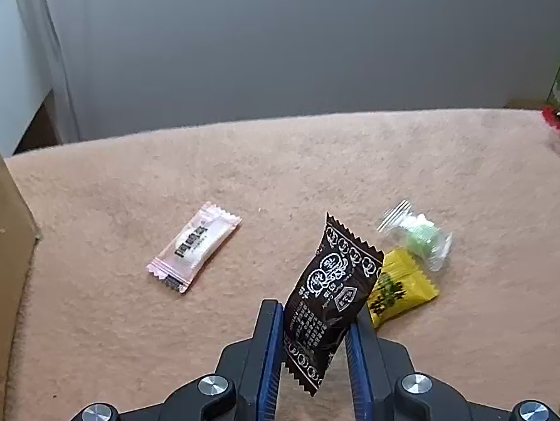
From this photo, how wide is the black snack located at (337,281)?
I'd say 2.0 centimetres.

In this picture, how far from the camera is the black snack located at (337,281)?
About 11.0 centimetres from the camera.

